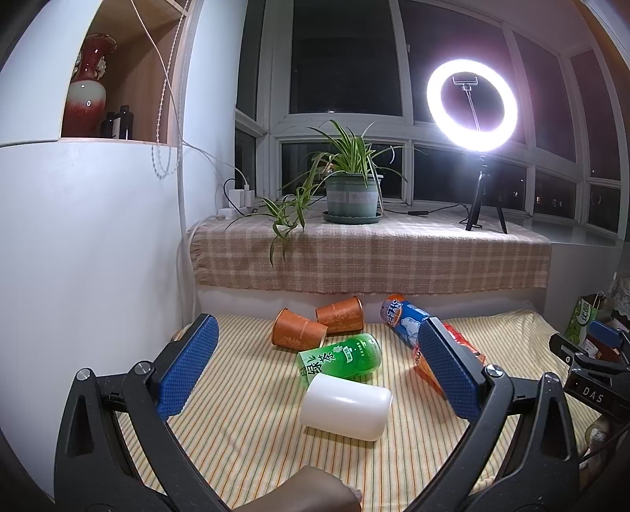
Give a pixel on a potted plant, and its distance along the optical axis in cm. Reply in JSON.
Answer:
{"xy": [352, 197], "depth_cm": 54.9}

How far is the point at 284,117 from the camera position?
3.600 ft

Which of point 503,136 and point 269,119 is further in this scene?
point 269,119

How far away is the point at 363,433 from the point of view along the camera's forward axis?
0.206 m

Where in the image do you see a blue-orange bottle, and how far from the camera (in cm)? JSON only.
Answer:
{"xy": [404, 321], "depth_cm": 41.5}

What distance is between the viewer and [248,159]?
1.062 meters

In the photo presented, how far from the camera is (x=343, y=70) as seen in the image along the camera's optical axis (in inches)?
40.45

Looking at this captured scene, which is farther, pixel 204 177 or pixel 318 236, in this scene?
pixel 204 177

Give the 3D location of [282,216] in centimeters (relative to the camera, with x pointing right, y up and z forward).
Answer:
(-6.1, 6.2, 44.4)

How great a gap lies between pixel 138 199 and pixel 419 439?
0.578 metres

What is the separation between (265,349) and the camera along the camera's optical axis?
0.410 m

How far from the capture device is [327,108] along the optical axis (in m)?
1.095

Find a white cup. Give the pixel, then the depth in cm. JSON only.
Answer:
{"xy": [347, 410], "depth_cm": 21.9}

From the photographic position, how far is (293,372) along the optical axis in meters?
0.355

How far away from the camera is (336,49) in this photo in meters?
0.991

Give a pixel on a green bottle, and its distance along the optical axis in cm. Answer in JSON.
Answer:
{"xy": [341, 357], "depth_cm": 31.9}

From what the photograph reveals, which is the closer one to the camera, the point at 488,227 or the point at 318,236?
the point at 318,236

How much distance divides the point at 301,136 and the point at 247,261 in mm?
861

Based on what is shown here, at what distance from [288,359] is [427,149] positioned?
3.898 ft

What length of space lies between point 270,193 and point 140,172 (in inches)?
33.81

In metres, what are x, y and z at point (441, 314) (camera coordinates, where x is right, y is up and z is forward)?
(0.293, -0.152, 0.498)

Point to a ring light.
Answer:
(473,104)

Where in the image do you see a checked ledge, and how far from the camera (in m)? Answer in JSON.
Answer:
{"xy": [370, 256], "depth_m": 0.480}
